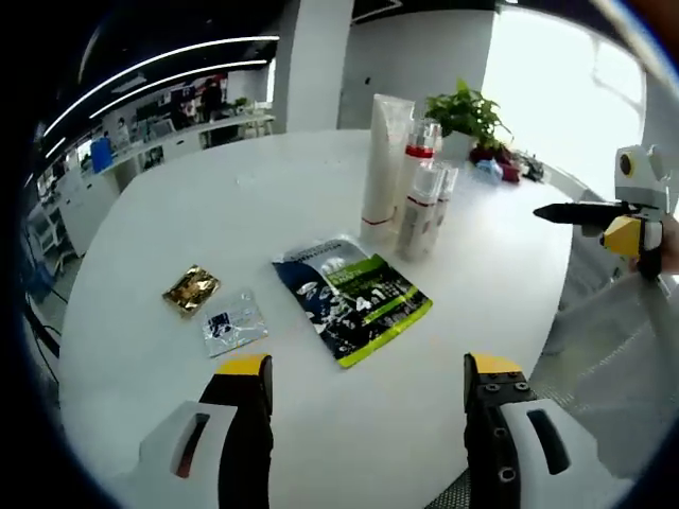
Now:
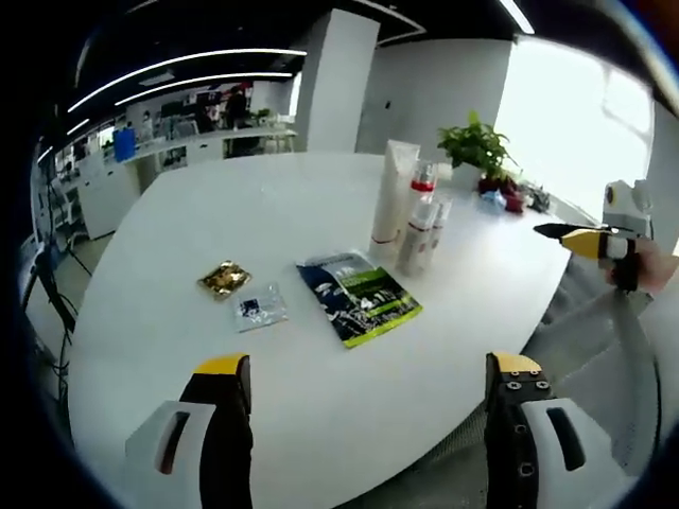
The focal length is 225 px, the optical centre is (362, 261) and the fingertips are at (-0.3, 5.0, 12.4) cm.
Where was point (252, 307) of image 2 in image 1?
[222, 324]
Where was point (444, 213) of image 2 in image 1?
[449, 183]
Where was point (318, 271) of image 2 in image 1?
[300, 267]
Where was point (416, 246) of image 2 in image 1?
[419, 225]
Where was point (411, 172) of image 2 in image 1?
[404, 135]
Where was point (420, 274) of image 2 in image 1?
[425, 258]
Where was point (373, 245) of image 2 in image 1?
[366, 227]
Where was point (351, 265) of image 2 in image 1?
[340, 255]
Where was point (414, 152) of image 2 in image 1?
[408, 110]
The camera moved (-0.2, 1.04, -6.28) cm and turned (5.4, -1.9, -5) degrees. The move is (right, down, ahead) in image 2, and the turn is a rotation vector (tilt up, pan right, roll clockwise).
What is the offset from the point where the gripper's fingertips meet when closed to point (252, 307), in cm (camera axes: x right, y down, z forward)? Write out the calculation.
Same point in image 1: (222, 324)
Lens distortion: too large to triangulate
Depth ≈ 24.1 cm
Right of the camera ≈ -13.0 cm
Down from the camera ≈ 5.6 cm
From the fingertips = (right, down, depth) - fingertips = (-13.0, 5.6, 24.1) - (-0.3, 5.0, 12.4) = (-12.7, 0.6, 11.7) cm
Would the fingertips close on that exact spot? no
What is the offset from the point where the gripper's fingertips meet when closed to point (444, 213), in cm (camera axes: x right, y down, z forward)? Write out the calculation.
Same point in image 1: (449, 183)
Lens distortion: too large to triangulate
Depth ≈ 30.2 cm
Right of the camera ≈ 11.7 cm
Down from the camera ≈ -6.8 cm
From the fingertips = (right, down, depth) - fingertips = (11.7, -6.8, 30.2) - (-0.3, 5.0, 12.4) = (12.0, -11.8, 17.8) cm
Would the fingertips close on that exact spot? no
